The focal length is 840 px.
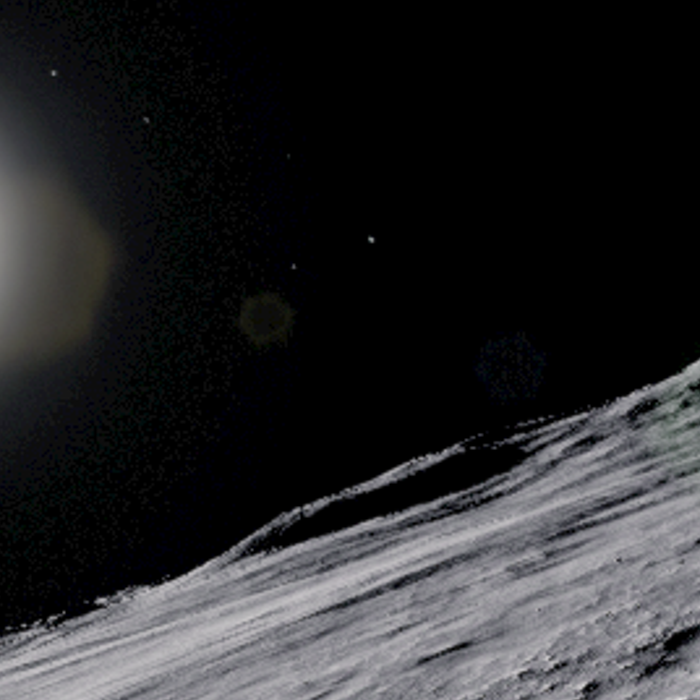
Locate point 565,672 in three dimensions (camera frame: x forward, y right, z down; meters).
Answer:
(6.31, 1.64, 2.46)

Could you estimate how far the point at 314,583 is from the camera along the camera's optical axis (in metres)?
32.0

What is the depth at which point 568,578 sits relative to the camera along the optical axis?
10.5 meters

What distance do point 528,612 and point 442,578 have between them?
24.2ft

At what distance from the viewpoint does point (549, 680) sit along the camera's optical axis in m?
6.26

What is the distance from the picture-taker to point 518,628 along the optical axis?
850cm

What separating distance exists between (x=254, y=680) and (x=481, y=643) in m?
4.53

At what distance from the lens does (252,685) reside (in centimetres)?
1129

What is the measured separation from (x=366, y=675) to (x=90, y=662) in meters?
26.4

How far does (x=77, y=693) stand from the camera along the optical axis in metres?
20.9

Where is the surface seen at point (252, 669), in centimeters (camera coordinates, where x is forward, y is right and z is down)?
(1296, -149, 496)

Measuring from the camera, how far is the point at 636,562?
9.81m

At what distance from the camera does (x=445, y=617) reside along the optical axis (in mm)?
10999

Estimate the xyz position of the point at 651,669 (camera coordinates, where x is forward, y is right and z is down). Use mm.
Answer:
(5618, 2047, 2176)

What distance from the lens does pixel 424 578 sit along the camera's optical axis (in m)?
17.8
